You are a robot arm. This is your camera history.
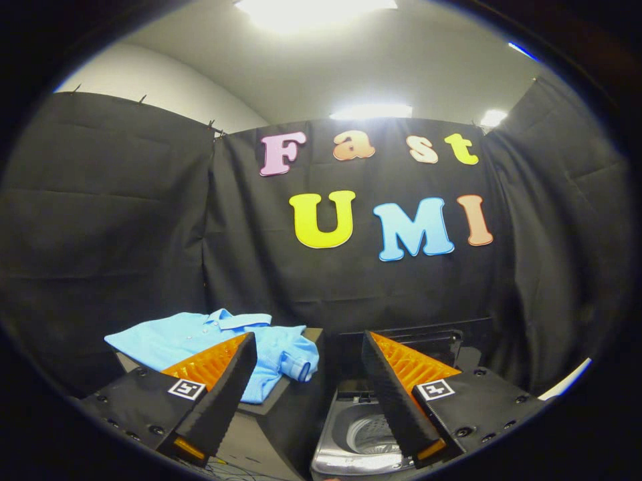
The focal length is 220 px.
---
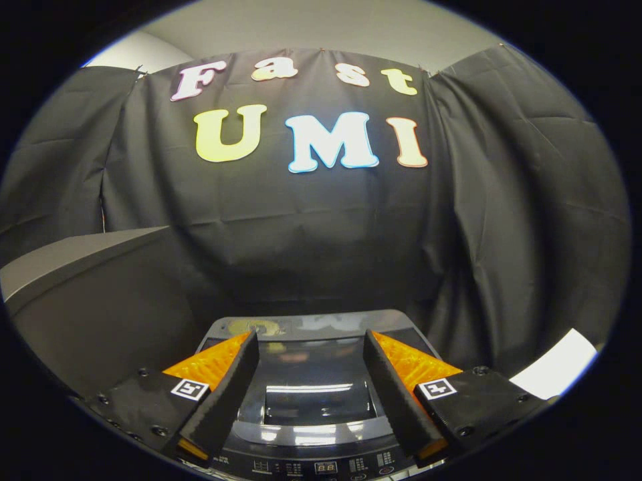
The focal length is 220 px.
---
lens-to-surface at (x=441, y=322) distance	84.5 cm
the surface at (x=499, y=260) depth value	62.0 cm
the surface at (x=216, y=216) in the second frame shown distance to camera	78.5 cm
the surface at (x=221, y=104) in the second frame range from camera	74.2 cm
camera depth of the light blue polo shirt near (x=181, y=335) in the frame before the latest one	32.9 cm
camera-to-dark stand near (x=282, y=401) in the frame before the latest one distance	19.7 cm
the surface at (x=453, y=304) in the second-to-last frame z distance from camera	84.4 cm
